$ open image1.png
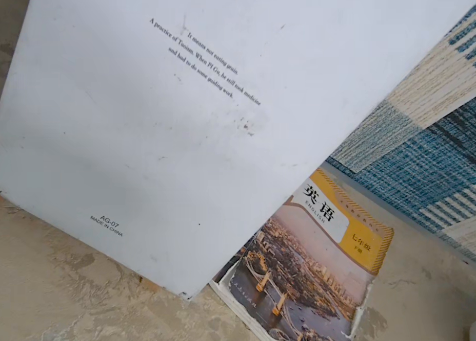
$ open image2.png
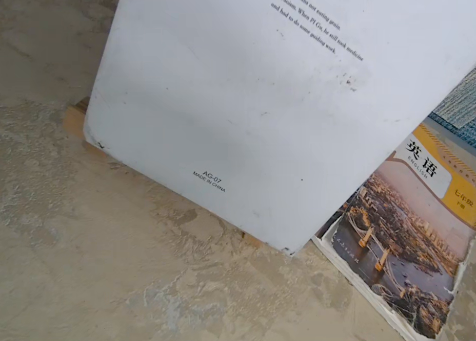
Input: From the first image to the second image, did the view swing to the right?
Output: No
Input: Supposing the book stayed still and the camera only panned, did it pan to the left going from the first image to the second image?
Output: Yes
